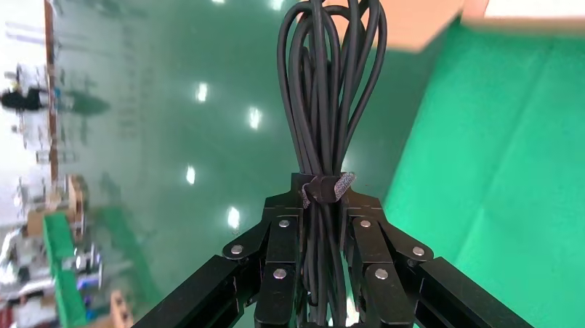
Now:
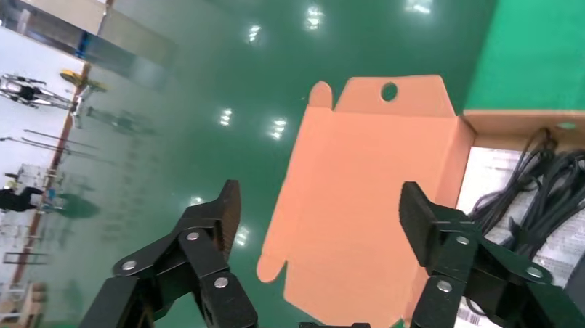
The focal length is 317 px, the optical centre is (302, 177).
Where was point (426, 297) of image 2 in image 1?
on the gripper
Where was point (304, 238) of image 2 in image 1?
out of view
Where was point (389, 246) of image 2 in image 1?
out of view
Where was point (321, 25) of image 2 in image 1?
out of view
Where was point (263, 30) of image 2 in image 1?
out of view
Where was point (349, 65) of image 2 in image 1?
out of view
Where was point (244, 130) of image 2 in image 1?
out of view
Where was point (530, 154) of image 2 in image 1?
out of view
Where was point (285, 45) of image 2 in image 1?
out of view
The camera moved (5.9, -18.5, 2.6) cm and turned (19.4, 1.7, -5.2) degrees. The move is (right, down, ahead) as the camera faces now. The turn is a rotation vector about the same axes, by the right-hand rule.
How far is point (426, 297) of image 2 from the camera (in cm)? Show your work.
In image 1: it moves with the camera, so can't triangulate
Depth ≈ 8.7 cm
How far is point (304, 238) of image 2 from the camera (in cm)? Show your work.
In image 1: out of view, so can't triangulate
Depth ≈ 46.2 cm
